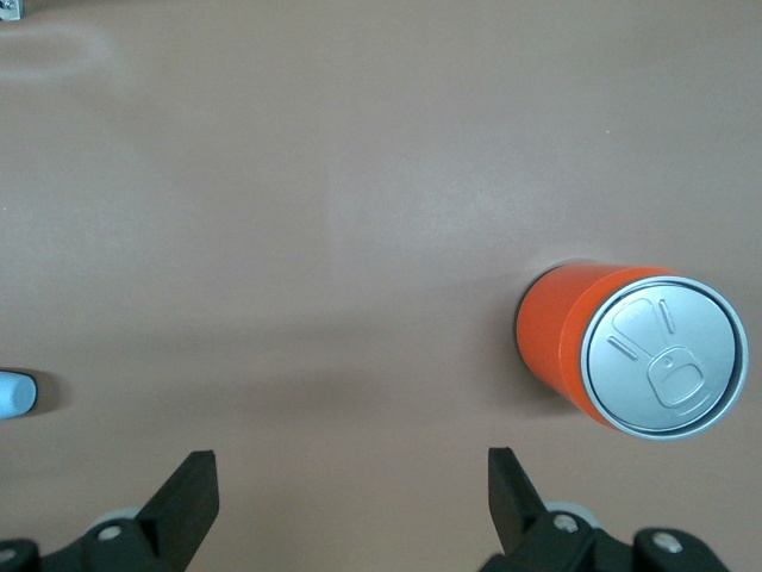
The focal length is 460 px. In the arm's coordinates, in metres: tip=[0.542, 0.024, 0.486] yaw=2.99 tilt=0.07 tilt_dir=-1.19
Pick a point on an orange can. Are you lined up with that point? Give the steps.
Orange can: pixel (638, 344)
Spot straight below the gripper: (385, 309)
Offset right in the image ≈ 0.258 m
Offset up in the image ≈ -0.018 m
Image right, in the arm's axes = (cos(yaw), sin(yaw)) = (cos(2.99), sin(2.99)) = (-0.989, 0.151)
Image up, in the arm's axes = (-sin(yaw), cos(yaw)) = (-0.151, -0.989)
Move = offset right × image right + offset up × image up = 0.258 × (-0.989, 0.151) + (-0.018) × (-0.151, -0.989) = (-0.252, 0.057) m
Goal = tip + move = (0.542, 0.024) + (-0.252, 0.057) = (0.290, 0.081) m
Length of the move = √((-0.252)² + 0.057²) = 0.258 m
Lined up (within 0.02 m)? 0.258 ≥ 0.02, so no
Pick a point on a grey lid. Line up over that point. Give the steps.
Grey lid: pixel (664, 348)
Spot straight below the gripper: (385, 309)
Offset right in the image ≈ 0.284 m
Offset up in the image ≈ -0.021 m
Image right, in the arm's axes = (cos(yaw), sin(yaw)) = (cos(2.99), sin(2.99)) = (-0.989, 0.151)
Image up, in the arm's axes = (-sin(yaw), cos(yaw)) = (-0.151, -0.989)
Move = offset right × image right + offset up × image up = 0.284 × (-0.989, 0.151) + (-0.021) × (-0.151, -0.989) = (-0.278, 0.064) m
Goal = tip + move = (0.542, 0.024) + (-0.278, 0.064) = (0.264, 0.088) m
Length of the move = √((-0.278)² + 0.064²) = 0.285 m
Already lined up (within 0.02 m)? 0.285 ≥ 0.02, so no
